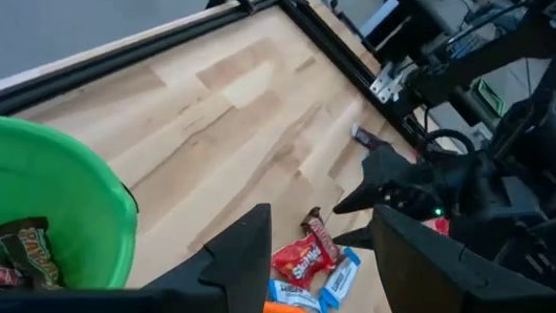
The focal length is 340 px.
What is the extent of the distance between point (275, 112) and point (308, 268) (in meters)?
0.268

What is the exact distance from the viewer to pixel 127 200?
24.5cm

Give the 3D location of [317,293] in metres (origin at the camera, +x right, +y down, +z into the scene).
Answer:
(0.054, 0.186, 0.458)

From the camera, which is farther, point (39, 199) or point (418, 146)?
point (418, 146)

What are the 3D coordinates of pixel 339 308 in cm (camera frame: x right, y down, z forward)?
(8.5, 21.0, 46.4)

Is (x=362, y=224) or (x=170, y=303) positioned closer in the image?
(x=170, y=303)

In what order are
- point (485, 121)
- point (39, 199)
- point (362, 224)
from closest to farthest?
1. point (39, 199)
2. point (362, 224)
3. point (485, 121)

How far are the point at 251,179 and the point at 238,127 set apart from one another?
0.287 feet

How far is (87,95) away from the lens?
422mm

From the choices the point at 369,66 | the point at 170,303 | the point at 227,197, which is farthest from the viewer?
the point at 369,66

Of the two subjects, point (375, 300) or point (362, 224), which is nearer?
point (375, 300)

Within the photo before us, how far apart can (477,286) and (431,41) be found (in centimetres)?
107.1

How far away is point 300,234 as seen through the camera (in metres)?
0.492

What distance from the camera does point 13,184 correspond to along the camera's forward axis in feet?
0.895

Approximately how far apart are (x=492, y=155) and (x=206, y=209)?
328 millimetres

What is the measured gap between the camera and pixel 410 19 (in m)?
0.964

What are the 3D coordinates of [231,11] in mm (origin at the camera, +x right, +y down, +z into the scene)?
(-87, -272, 641)

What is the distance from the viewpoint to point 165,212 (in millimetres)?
403

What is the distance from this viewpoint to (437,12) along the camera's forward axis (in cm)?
92.8

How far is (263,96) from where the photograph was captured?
1.948ft

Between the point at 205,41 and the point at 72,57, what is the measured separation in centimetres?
21.3

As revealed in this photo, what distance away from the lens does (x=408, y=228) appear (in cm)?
8.5

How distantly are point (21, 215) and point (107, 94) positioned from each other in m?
0.192
